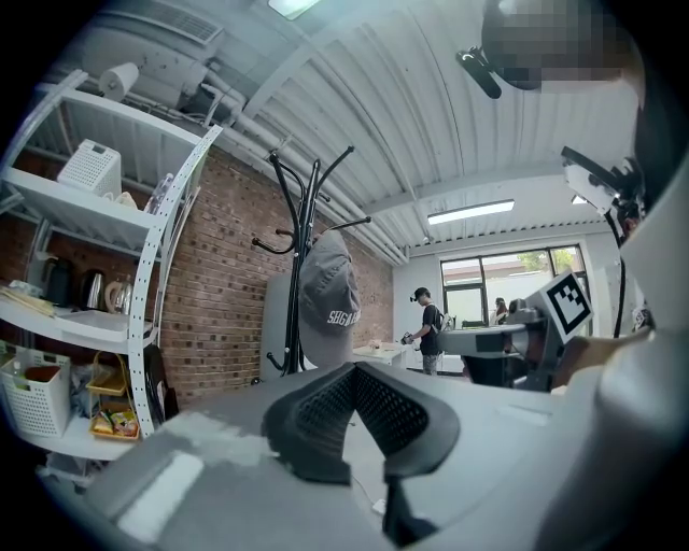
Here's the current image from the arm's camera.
How much farther into the scene does the surface at column 438, row 249 lie than the surface at column 265, row 144?
7.2 feet
From the viewpoint of this shot, is the surface at column 390, row 312 under 5.1 feet away?
nope
Give the depth of the surface at column 486, row 347 relative to the camera.
0.4 feet
